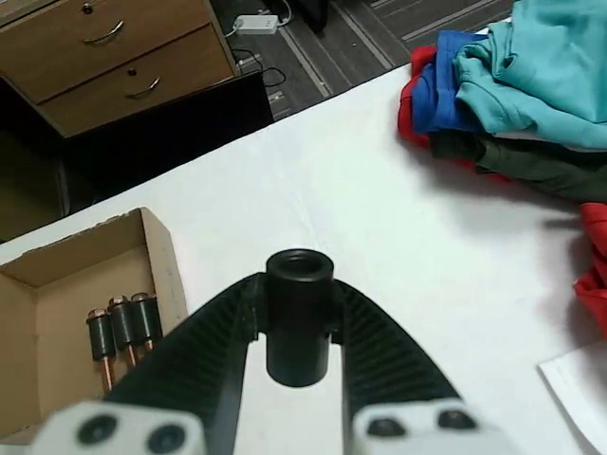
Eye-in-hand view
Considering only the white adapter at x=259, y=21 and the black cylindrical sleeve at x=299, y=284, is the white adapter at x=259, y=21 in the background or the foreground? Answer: the background
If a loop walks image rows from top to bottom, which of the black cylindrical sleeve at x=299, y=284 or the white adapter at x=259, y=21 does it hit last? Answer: the black cylindrical sleeve
